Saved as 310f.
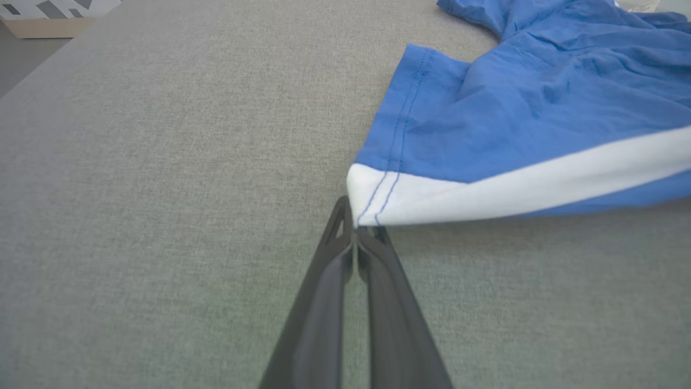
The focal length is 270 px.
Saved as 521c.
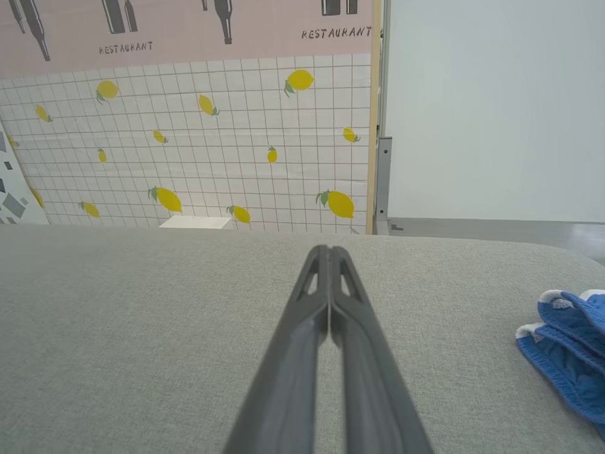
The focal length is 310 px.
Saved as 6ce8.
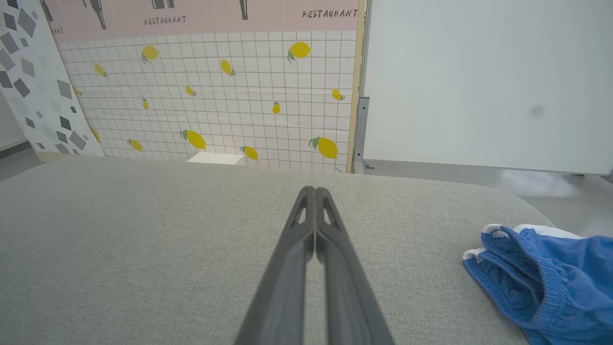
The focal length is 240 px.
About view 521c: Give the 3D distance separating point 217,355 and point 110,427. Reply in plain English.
My estimate is 9 centimeters.
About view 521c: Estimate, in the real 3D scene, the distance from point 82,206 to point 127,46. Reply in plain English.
That's roughly 62 centimeters.
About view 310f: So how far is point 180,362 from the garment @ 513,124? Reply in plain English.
Somewhere around 20 centimeters.
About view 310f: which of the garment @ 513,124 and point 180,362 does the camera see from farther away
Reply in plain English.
The garment @ 513,124, it's more distant.
